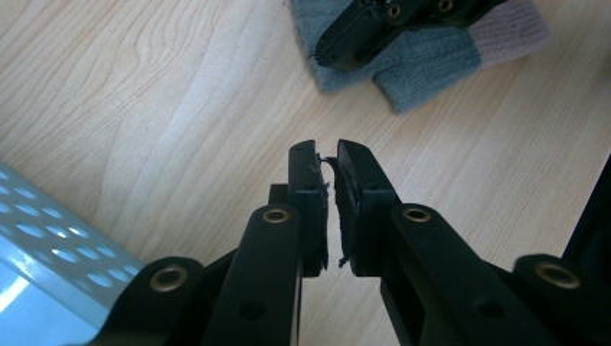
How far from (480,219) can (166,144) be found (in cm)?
18.9

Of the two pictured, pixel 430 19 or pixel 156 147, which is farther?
pixel 156 147

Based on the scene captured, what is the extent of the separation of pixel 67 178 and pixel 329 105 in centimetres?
14.9

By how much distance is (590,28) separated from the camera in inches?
8.95

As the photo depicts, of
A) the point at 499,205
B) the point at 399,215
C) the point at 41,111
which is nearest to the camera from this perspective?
the point at 399,215

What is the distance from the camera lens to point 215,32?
190 mm

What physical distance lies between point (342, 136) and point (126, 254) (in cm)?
13.2

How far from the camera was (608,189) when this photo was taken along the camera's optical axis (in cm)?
23.4

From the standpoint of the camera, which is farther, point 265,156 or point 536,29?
point 536,29

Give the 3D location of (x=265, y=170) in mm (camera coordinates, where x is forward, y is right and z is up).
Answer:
(177, -22, 1)

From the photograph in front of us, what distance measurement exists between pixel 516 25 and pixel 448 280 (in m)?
0.228

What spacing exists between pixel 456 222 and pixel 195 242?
150 millimetres

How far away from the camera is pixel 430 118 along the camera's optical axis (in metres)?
0.196

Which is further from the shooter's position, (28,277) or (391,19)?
(391,19)

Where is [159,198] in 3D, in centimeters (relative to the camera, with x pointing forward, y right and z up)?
(16.7, -7.8, -1.4)

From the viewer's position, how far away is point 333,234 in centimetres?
17.6

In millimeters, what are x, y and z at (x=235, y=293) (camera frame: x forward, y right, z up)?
(55, -12, -21)

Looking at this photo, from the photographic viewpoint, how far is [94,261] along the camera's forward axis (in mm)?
120

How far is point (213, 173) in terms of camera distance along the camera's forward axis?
173 millimetres

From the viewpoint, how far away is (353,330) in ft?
0.547

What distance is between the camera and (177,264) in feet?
0.211

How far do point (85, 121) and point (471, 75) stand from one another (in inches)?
9.35

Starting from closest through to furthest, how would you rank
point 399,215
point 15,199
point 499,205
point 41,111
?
point 399,215, point 15,199, point 41,111, point 499,205
